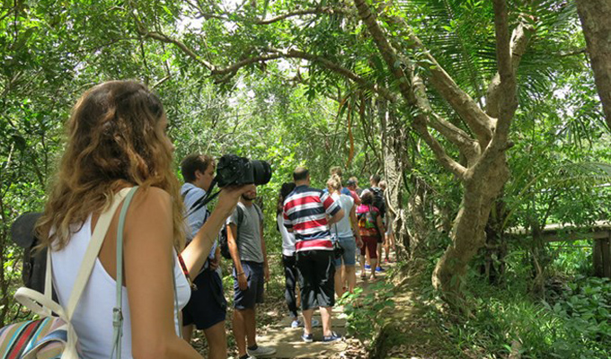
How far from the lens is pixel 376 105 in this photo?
870cm

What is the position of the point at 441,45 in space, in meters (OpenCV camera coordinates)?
(1.62, -1.60, 5.95)

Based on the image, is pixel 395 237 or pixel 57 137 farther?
pixel 395 237

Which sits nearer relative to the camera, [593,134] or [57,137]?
[57,137]

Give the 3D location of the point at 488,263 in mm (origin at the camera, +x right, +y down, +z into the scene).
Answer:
(2535, 1165, 6930)

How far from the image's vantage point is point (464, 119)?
16.4 feet

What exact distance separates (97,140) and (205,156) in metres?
2.85

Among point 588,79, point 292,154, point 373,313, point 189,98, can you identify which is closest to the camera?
point 373,313

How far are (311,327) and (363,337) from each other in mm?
901

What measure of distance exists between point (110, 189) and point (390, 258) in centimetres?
1133

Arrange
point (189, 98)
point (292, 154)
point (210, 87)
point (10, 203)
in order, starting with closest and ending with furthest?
1. point (10, 203)
2. point (292, 154)
3. point (189, 98)
4. point (210, 87)

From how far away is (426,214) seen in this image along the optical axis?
834 cm

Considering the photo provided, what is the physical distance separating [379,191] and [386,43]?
17.8 feet

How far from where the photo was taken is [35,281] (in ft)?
4.93

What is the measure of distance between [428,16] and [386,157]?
337cm

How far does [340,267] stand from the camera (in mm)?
7711

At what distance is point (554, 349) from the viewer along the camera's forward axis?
14.5 feet

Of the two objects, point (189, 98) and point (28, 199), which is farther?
point (189, 98)

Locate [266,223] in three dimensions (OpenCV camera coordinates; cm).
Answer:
(-78, 88, 991)

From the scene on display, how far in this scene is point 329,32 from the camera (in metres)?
5.29

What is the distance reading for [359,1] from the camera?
4.27m

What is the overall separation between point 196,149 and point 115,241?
32.0 feet

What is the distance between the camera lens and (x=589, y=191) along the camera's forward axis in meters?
6.20
